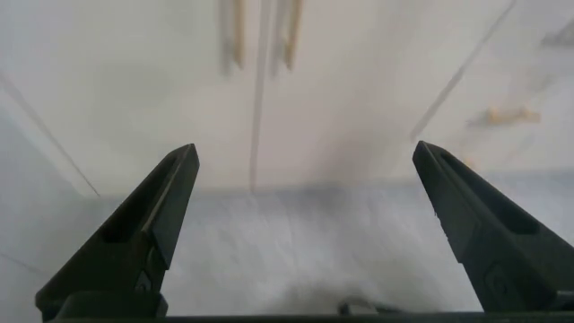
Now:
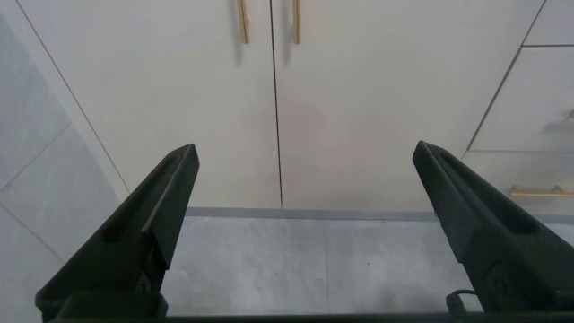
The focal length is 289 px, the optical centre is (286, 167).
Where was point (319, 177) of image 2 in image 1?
[289, 163]
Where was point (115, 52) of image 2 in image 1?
[86, 58]
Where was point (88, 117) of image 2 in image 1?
[47, 119]
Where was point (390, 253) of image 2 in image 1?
[341, 217]
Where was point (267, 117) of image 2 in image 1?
[248, 119]
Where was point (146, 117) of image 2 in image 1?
[120, 120]
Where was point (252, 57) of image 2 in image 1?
[241, 69]
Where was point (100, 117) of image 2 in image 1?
[63, 119]
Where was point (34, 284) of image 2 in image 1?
[22, 299]
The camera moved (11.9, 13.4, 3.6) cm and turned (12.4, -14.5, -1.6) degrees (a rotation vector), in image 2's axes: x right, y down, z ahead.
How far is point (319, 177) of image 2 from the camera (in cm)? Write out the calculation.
Same point in image 1: (289, 163)
Lens distortion: small
With the camera's turn undone = (289, 163) rotated by (-12.4, 14.5, 1.6) degrees = (364, 229)
Shift in y = 229 - 177 = 52 px
Pixels from centre = 229 - 167 = 62 px
Depth = (focal length · move down - pixels from centre · move ahead) / shift = (289 · 13.4 - 62 · 3.6) / 52 = (3872.6 - 223.2) / 52 = 3649.4 / 52 = 70.2 cm
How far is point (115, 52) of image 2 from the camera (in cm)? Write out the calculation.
Same point in image 1: (86, 58)
Lens distortion: too large to triangulate
Estimated depth ≈ 50.9 cm
